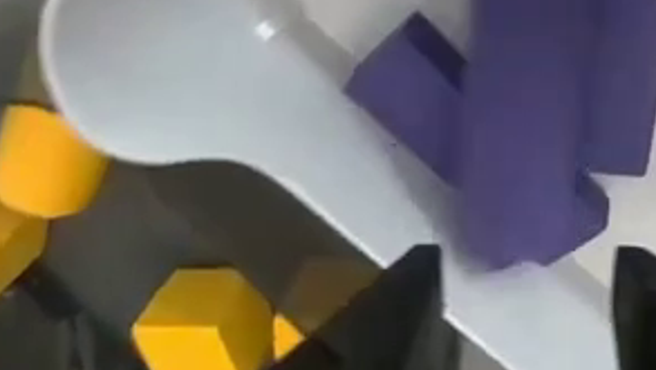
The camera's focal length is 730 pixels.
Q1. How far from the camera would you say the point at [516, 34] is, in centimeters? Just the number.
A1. 16.6

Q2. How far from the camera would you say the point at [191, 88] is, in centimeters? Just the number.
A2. 15.7

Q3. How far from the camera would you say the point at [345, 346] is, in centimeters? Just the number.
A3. 7.3

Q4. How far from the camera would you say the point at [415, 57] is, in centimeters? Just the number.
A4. 17.9

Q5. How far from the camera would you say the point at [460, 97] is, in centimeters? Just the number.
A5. 18.1

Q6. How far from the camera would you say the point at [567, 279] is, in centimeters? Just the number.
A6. 20.4

